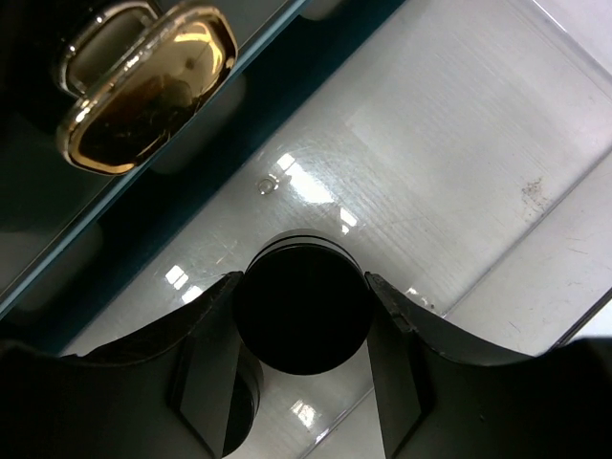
Query: I want to know how far the spot at pixel (541,255) is from the camera. Give it in cm. Use a full sentence.
Result: The range from the camera to the spot at pixel (541,255) is 18.6 cm.
Query: I want to know how far the spot at pixel (401,141) is from the camera. Give it in cm. Use a full sentence.
Result: The range from the camera to the spot at pixel (401,141) is 19.0 cm.
Query: I want to know how far the spot at pixel (335,17) is from the camera. Give it in cm. Use a full sentence.
Result: The range from the camera to the spot at pixel (335,17) is 18.9 cm.
Query: I want to know how far the spot at pixel (311,149) is from the camera. Give it in cm. Use a full sentence.
Result: The range from the camera to the spot at pixel (311,149) is 19.2 cm.
Query: I want to know how far the spot at pixel (90,98) is from the camera. Give it in cm. Use a full sentence.
Result: The range from the camera to the spot at pixel (90,98) is 6.2 cm.
